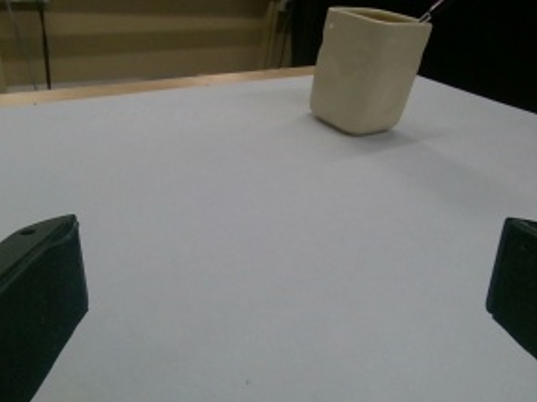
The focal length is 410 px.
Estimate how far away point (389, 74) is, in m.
0.383
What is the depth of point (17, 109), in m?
0.369
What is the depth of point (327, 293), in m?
0.224
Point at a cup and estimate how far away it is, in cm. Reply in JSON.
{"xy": [374, 38], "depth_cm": 36.2}
